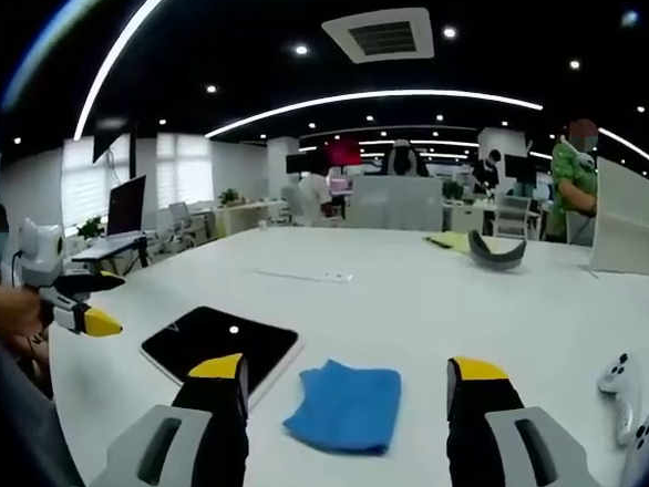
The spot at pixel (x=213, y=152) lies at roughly 4863mm from the camera.
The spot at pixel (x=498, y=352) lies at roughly 207mm from the camera.
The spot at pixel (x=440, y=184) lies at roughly 960mm from the camera.
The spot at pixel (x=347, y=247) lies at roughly 753mm from the camera.
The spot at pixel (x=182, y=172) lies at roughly 4195mm from the camera.
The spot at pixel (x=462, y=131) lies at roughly 4730mm from the camera.
